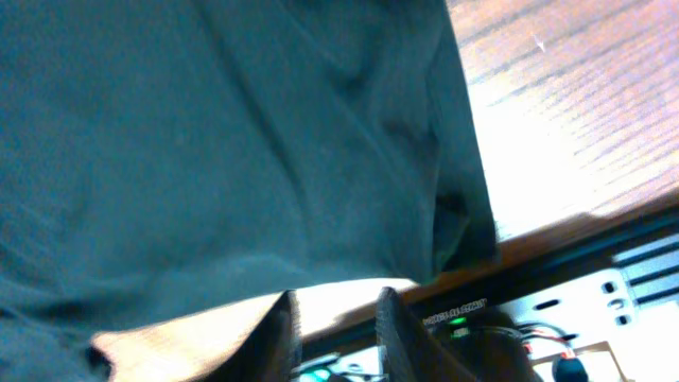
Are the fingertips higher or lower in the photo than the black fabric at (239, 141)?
Lower.
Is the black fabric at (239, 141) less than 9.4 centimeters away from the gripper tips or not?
Nope.
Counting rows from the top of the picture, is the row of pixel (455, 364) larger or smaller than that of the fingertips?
Larger.
